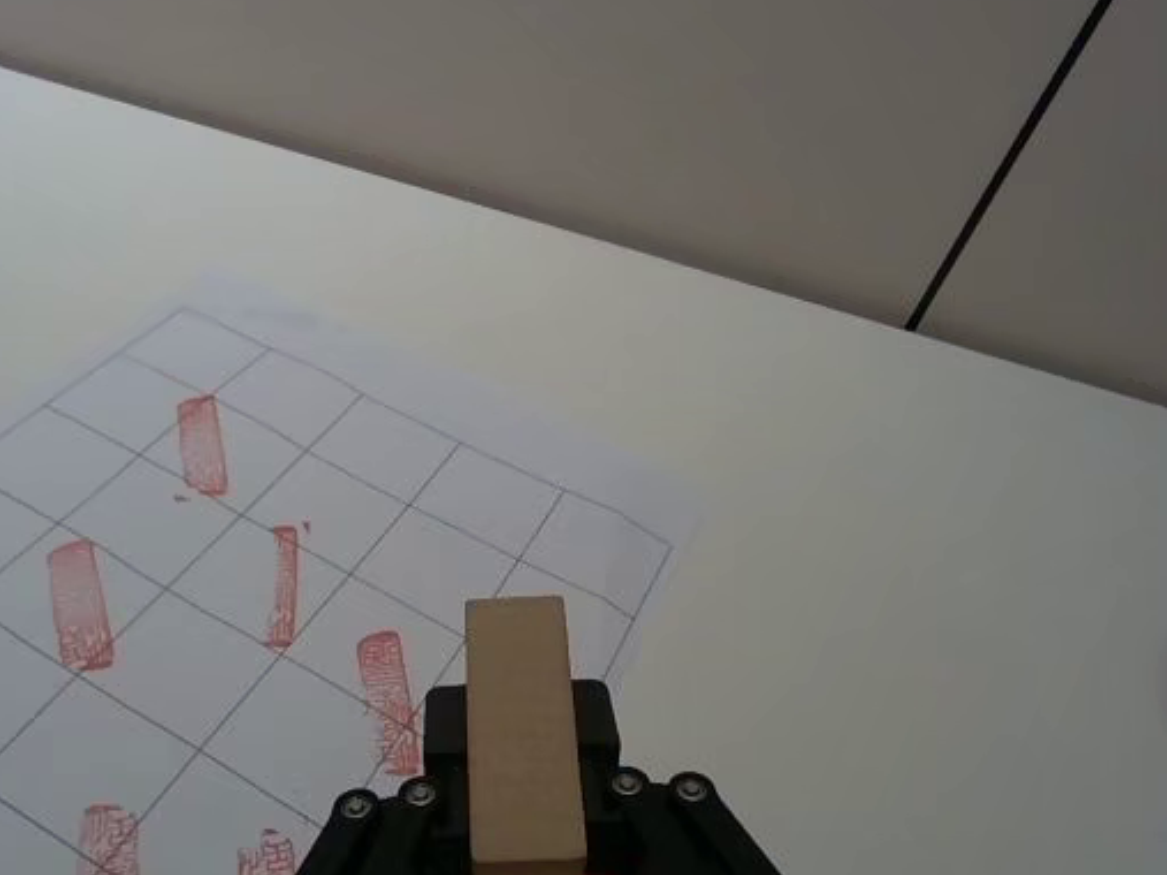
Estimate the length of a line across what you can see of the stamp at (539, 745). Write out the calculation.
Real span ≈ 1.8 cm
Edge pixels: (469, 748), (577, 744)
Apparent span = √((577 - 469)² + (748 - 744)²) = 108 px
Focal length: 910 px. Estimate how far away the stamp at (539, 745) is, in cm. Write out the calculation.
Distance from the camera = focal length × real span / apparent span = 910 × 1.8 / 108 = 15.2 cm
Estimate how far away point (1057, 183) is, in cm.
35.8
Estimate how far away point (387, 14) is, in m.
0.38
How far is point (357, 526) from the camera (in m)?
0.29
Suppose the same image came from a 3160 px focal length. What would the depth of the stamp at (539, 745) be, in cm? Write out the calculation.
Distance from the camera = focal length × real span / apparent span = 3160 × 1.8 / 108 = 52.7 cm
